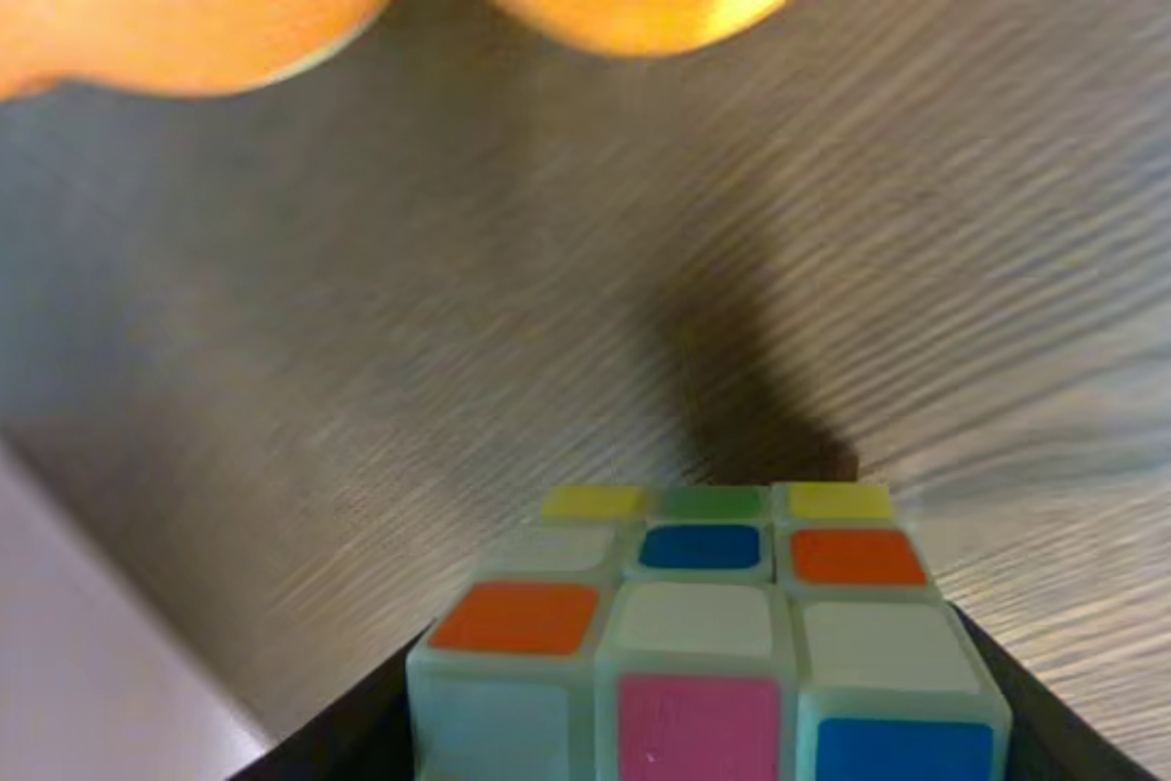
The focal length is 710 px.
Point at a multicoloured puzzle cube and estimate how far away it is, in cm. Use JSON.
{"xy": [703, 632], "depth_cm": 6.9}
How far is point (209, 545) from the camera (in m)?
0.22
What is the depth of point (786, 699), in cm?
6.3
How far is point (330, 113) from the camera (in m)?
0.14
